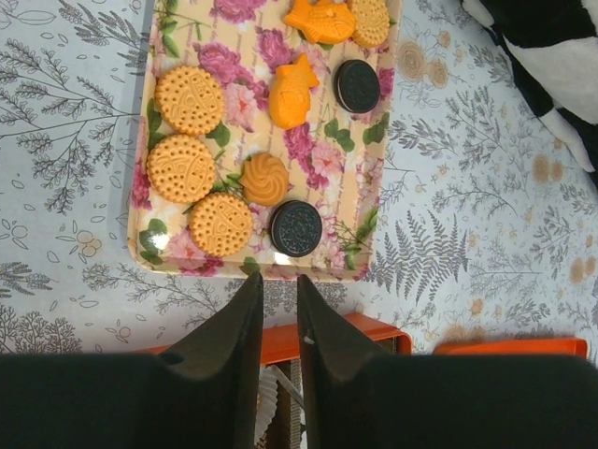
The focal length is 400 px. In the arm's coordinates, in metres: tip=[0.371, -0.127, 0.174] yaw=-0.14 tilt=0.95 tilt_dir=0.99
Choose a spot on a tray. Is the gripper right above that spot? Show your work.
Tray: at (228, 36)
Where the gripper would land: (168, 246)
Gap right in the picture: about 0.045 m
Gap up in the picture: about 0.157 m
Picture right, in the arm's axes = (cos(yaw), sin(yaw)) = (cos(-0.14), sin(-0.14)) = (0.990, -0.140)
Picture up, in the arm's axes = (-sin(yaw), cos(yaw)) = (0.140, 0.990)
Move = gap right * picture right + gap up * picture up = 0.045 * (0.990, -0.140) + 0.157 * (0.140, 0.990) = (0.067, 0.149) m
New position = tip + move = (0.371, -0.127) + (0.067, 0.149) = (0.438, 0.022) m
Distance to move = sqrt(0.067^2 + 0.149^2) = 0.163 m
Lined up (within 0.02 m)? 0.163 >= 0.02, so no
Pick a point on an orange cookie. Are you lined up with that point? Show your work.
Orange cookie: at (181, 170)
Where the gripper would land: (168, 246)
Gap right in the picture: about 0.007 m
Gap up in the picture: about 0.053 m
Picture right, in the arm's axes = (cos(yaw), sin(yaw)) = (cos(-0.14), sin(-0.14)) = (0.990, -0.140)
Picture up, in the arm's axes = (-sin(yaw), cos(yaw)) = (0.140, 0.990)
Move = gap right * picture right + gap up * picture up = 0.007 * (0.990, -0.140) + 0.053 * (0.140, 0.990) = (0.014, 0.051) m
New position = tip + move = (0.371, -0.127) + (0.014, 0.051) = (0.385, -0.076) m
Distance to move = sqrt(0.014^2 + 0.051^2) = 0.053 m
Lined up (within 0.02 m)? 0.053 >= 0.02, so no
